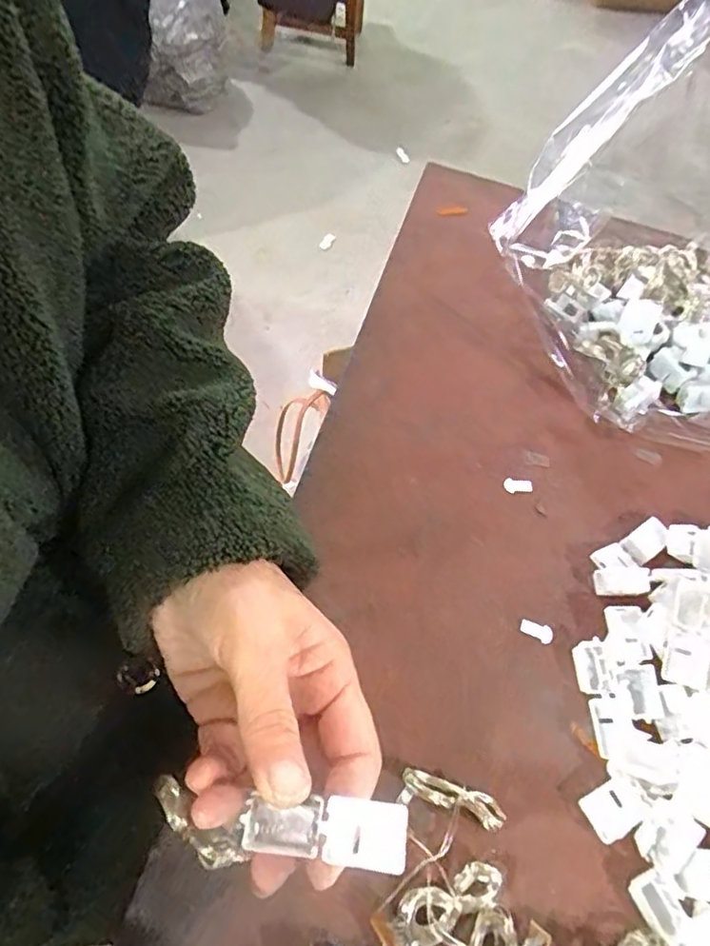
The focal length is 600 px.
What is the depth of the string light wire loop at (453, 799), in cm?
27.1
